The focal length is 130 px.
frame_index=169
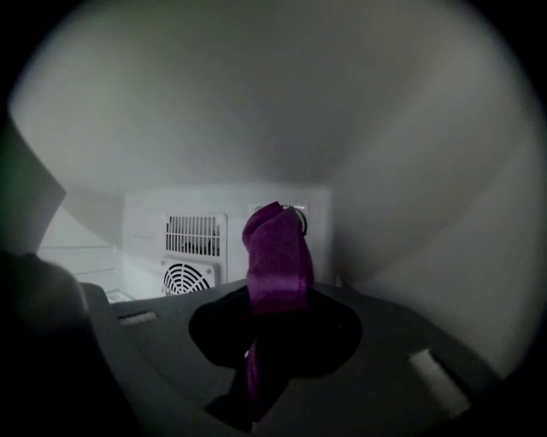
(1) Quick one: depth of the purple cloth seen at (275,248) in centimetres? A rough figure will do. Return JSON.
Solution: {"result_cm": 9}
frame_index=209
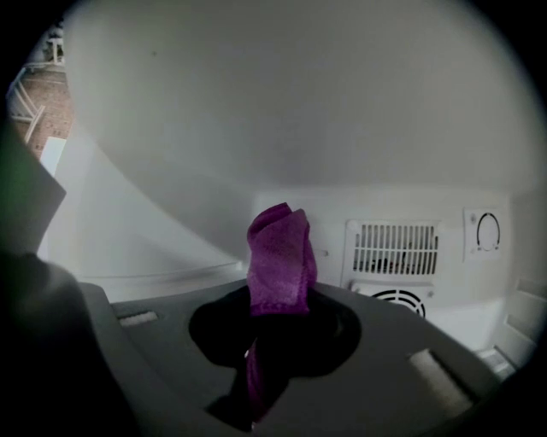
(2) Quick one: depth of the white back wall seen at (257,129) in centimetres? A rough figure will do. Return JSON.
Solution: {"result_cm": 6}
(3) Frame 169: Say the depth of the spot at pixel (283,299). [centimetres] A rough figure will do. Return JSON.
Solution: {"result_cm": 8}
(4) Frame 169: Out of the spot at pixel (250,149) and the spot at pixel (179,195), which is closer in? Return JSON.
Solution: {"result": "spot at pixel (250,149)"}
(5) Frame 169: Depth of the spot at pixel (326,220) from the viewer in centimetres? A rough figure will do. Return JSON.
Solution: {"result_cm": 12}
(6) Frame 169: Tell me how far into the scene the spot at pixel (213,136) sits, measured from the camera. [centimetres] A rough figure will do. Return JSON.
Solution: {"result_cm": 6}
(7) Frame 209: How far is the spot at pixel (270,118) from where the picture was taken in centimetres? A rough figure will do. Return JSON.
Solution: {"result_cm": 5}
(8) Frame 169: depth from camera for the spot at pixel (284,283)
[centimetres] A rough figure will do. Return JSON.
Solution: {"result_cm": 8}
